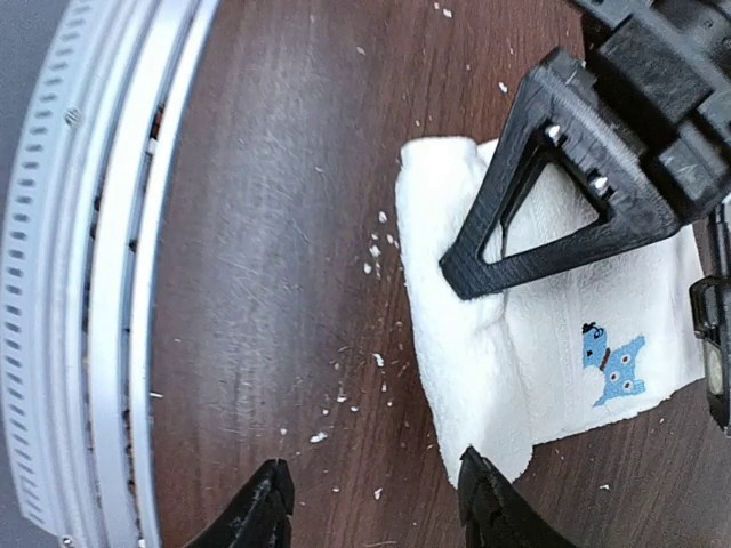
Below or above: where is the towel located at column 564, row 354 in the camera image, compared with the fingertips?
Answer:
Above
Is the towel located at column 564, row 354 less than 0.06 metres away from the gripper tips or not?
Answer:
No
